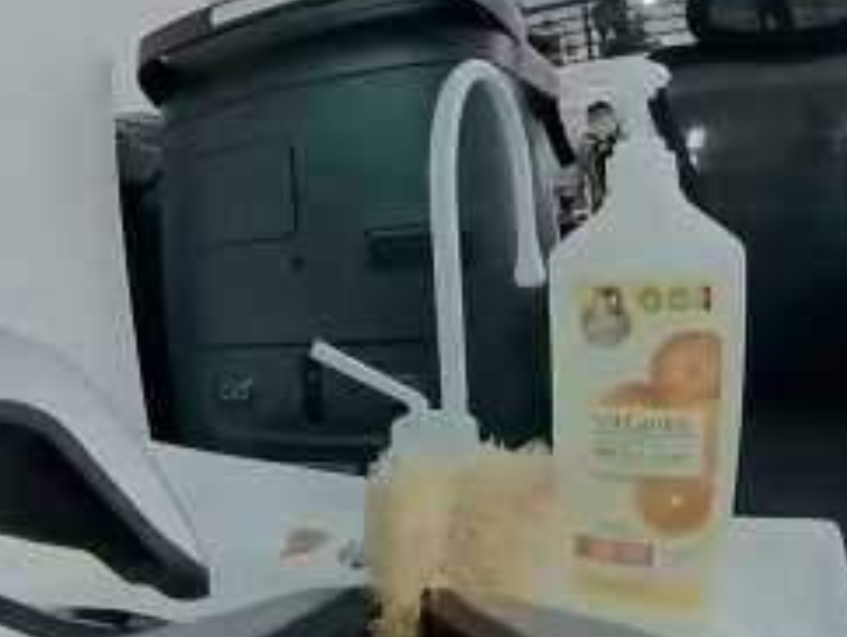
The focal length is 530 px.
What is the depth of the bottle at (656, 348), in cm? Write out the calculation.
Actual size ≈ 9.5 cm
Edge pixels: (551, 348), (743, 348)
Size in the image = 743 - 551 = 192 px
Distance = focal length × actual size / size in the image = 530 × 9.5 / 192 = 26.2 cm
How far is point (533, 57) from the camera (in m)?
0.648
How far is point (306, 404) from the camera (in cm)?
64.7
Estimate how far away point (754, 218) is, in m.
0.739
